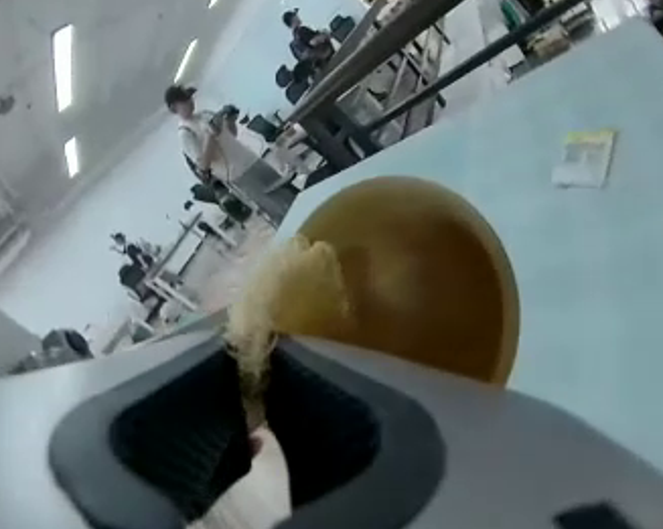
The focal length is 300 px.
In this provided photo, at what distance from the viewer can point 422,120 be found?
1.821 meters

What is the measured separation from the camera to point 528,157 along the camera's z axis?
48.4cm

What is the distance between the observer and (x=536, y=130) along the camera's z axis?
494 millimetres

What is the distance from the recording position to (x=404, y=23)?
0.674 meters

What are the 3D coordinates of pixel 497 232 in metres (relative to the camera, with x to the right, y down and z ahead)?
(0.258, -0.040, 0.467)

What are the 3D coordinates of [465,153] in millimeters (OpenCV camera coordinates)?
(293, -222, 620)

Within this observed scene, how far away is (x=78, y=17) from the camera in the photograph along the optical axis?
6.324 ft

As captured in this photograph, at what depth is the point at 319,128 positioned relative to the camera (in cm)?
114.9

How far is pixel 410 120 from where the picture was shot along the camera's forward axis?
5.648ft

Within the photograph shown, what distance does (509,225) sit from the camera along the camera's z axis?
1.487ft

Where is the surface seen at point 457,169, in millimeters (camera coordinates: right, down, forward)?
(267, -185, 615)

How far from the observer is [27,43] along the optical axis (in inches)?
62.60

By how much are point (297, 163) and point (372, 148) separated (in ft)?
4.096
